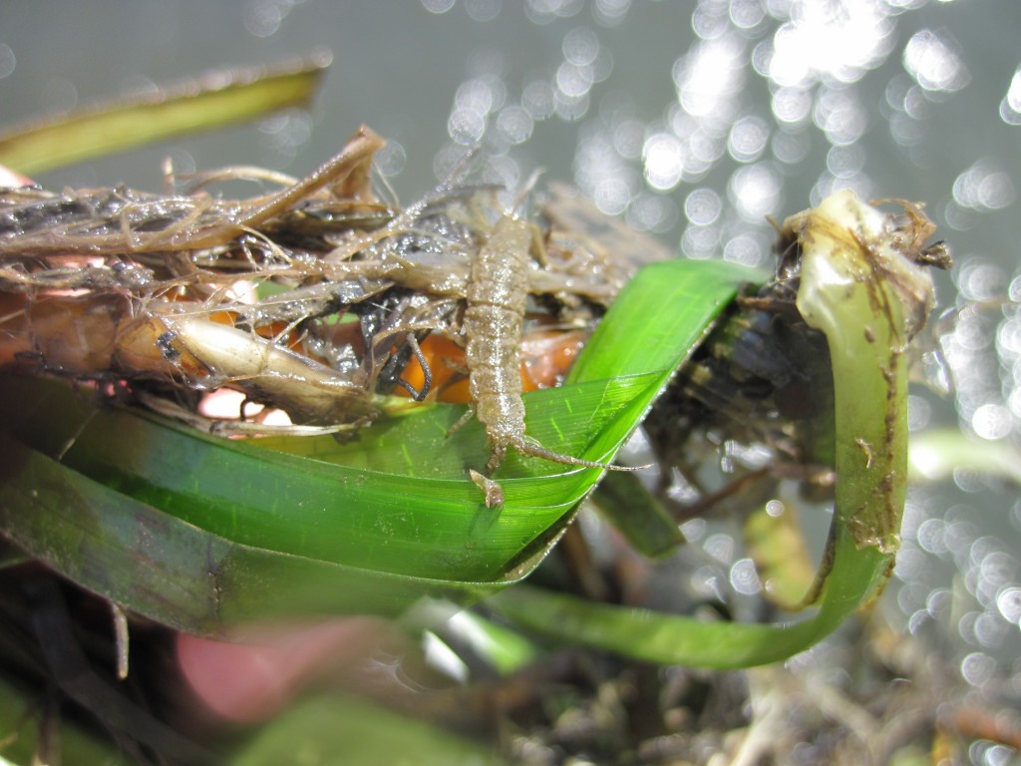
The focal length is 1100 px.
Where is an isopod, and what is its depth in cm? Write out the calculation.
Position in the image: (503, 349)
Endpoints: (497, 222), (501, 503)
Size in the image = √((501 - 497)² + (503 - 222)²) = 281 px
True size ≈ 2.4 cm
Distance from the camera = focal length · true size / size in the image = 1100 · 2.4 / 281 = 9.4 cm
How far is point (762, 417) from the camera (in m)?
0.104
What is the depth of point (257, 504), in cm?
9.1
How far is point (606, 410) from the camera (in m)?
0.090
